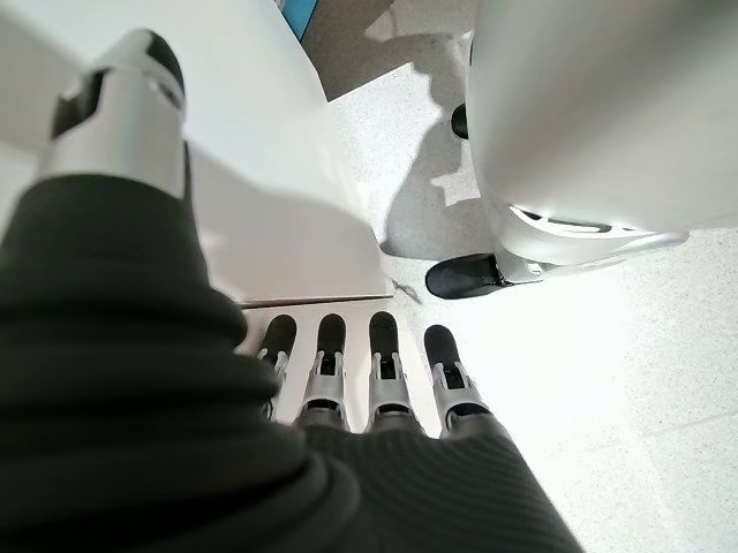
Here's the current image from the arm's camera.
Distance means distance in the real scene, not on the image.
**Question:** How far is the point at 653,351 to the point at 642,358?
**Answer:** Approximately 0.018 metres.

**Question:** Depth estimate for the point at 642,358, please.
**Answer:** It's 0.540 metres away.

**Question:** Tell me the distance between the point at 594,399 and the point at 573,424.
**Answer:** 0.048 metres or so.

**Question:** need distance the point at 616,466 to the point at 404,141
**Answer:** Estimated: 0.587 metres.

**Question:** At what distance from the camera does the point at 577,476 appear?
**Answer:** Around 0.529 metres.

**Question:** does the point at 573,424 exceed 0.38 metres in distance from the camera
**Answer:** yes

